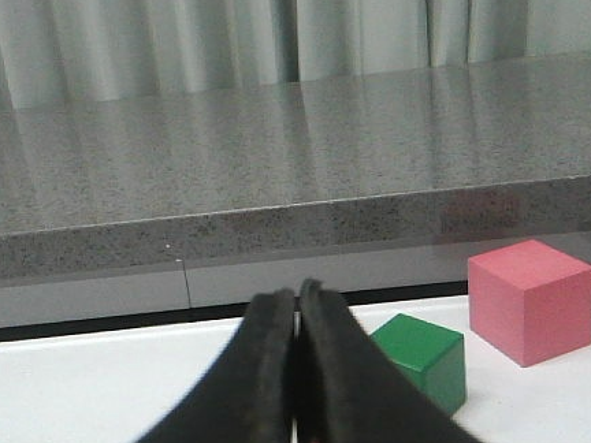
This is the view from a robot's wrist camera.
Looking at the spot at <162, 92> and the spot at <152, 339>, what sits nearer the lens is the spot at <152, 339>.
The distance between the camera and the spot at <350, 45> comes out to 116.1cm.
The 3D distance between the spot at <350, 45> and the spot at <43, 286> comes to 75.8cm.
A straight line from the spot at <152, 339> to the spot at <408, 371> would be 24.5cm long.
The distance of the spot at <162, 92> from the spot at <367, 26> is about 38.2cm.
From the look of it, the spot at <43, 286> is 57.3cm from the camera.
